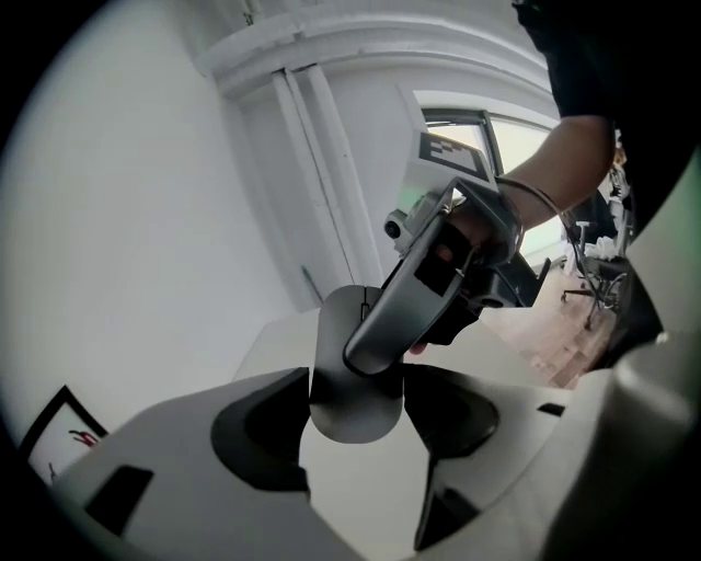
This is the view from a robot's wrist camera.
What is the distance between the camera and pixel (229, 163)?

0.516 m

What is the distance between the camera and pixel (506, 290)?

0.098 m

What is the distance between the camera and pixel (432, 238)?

0.097 m

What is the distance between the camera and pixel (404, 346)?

0.098 m

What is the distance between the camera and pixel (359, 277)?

0.958 m

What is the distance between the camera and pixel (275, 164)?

0.827 m

